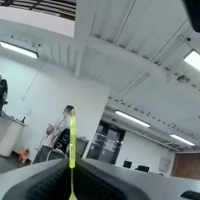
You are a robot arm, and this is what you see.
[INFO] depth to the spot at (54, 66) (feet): 10
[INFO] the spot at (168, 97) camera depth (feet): 9
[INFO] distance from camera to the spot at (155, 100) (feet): 10
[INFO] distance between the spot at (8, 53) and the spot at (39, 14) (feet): 6
